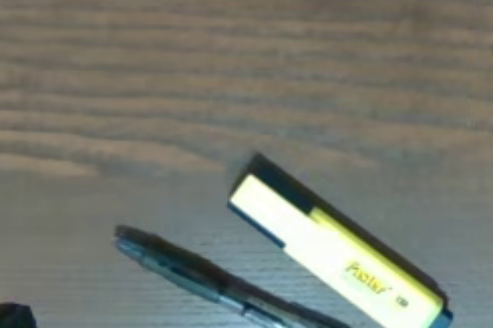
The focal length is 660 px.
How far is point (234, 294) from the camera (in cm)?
30.3
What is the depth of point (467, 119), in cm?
31.6
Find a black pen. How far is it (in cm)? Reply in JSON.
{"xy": [188, 270], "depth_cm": 30.2}
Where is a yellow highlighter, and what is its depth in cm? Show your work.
Position in the image: (278, 204)
Opposite edges: (322, 279), (359, 233)
Apparent size = √((359 − 322)² + (279 − 233)²) = 59 px
Physical size ≈ 2.7 cm
Distance = focal length × physical size ÷ apparent size = 660 × 2.7 ÷ 59 = 30.2 cm
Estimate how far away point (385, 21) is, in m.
0.315
